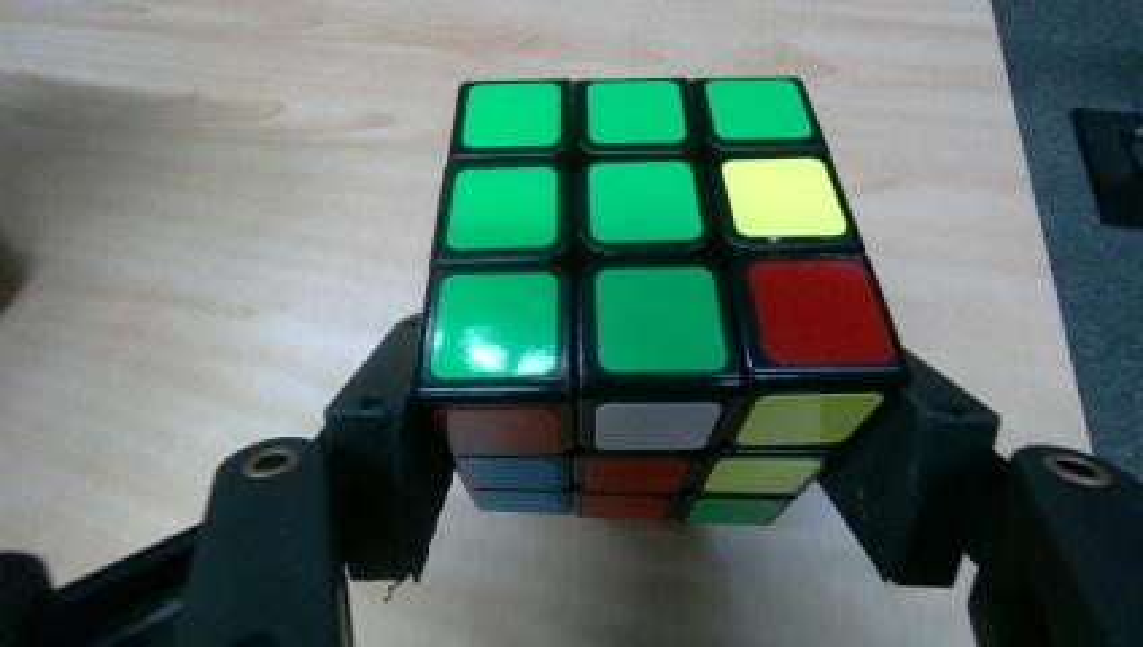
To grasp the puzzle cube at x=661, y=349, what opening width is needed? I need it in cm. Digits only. 5.4
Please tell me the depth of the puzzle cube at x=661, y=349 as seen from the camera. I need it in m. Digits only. 0.066
